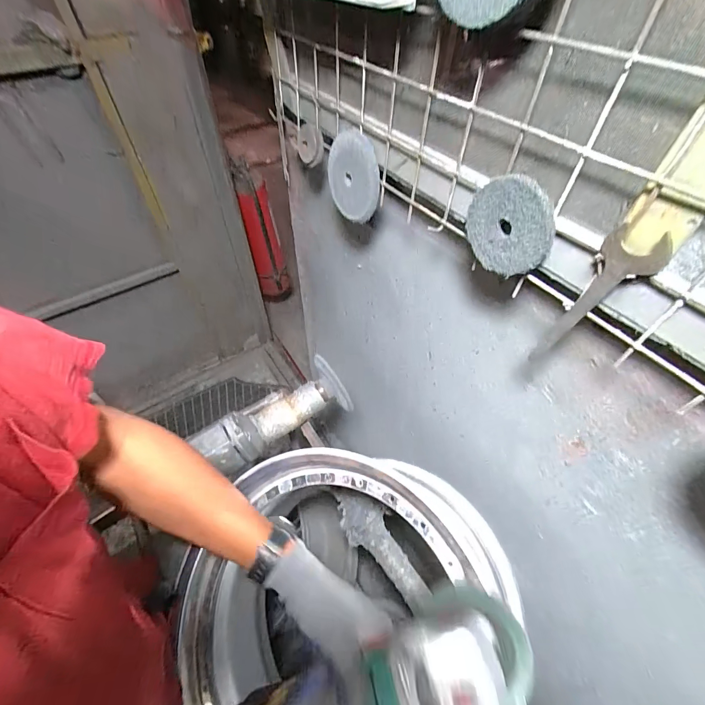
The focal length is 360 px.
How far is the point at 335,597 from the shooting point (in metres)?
0.342

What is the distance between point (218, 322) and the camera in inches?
59.26

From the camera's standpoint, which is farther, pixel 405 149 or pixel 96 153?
pixel 96 153

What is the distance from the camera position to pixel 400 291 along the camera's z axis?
2.038 ft

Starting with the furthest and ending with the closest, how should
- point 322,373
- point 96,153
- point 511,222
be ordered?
point 96,153 > point 322,373 > point 511,222

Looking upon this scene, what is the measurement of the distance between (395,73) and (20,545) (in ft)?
1.612

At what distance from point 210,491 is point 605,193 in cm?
44.7

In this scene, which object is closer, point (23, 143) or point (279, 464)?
point (279, 464)

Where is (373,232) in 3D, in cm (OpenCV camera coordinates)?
(3.6, -20.6, 61.0)

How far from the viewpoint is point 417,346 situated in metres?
0.654

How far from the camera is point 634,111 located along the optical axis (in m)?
0.241

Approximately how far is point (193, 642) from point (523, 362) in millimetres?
572

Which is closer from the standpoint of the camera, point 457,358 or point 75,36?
point 457,358

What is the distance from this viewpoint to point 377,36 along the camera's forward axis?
1.369 feet

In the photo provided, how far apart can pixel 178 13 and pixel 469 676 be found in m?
1.330

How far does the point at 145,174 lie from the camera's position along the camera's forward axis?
1.061 metres

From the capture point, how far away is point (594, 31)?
260mm

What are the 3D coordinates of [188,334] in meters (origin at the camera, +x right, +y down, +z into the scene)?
(-0.696, -0.076, 1.509)

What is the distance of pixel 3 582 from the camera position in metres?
0.182

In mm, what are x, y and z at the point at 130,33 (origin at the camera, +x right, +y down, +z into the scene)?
(-511, -735, 821)

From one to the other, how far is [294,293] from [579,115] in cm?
166.5

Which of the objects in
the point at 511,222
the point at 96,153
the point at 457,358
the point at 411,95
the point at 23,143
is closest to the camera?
the point at 511,222

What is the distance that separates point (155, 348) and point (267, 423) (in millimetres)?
1093
